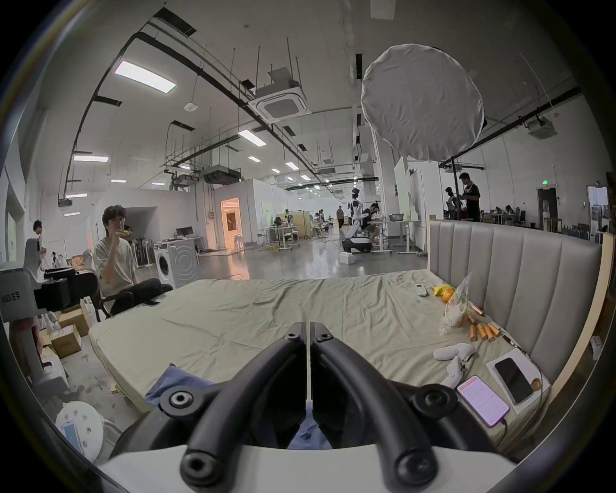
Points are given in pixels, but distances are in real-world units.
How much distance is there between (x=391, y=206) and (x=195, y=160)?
8.018 meters

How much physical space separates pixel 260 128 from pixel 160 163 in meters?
5.561

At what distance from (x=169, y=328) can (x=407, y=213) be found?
4261 millimetres

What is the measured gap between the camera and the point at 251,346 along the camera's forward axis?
57.9cm

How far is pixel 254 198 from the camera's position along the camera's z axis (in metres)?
7.276

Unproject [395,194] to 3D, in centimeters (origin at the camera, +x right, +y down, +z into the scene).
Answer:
(288.8, -170.9, 543.0)

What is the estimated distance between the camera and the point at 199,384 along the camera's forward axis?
357 mm

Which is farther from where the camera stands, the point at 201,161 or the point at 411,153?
the point at 201,161

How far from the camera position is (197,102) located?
13.093 ft

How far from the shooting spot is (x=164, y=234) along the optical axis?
5.880 m

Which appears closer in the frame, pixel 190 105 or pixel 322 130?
pixel 190 105

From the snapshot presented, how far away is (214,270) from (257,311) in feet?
12.945

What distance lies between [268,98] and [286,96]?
34.3cm

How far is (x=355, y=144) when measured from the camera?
678.8cm

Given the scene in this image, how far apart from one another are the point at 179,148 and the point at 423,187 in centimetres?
936.8

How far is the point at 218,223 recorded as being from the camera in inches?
303.87

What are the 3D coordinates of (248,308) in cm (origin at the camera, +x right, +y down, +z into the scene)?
(-31.5, 32.7, 89.0)

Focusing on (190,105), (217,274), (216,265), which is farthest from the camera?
(216,265)

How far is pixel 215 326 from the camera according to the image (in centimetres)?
71.0

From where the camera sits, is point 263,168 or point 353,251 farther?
point 263,168

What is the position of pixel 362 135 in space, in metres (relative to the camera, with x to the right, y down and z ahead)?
(2.238, -4.620, 6.440)

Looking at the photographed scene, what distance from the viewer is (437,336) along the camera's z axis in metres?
0.475

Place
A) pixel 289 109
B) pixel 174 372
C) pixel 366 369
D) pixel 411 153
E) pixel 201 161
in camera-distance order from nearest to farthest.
pixel 366 369 < pixel 174 372 < pixel 411 153 < pixel 289 109 < pixel 201 161
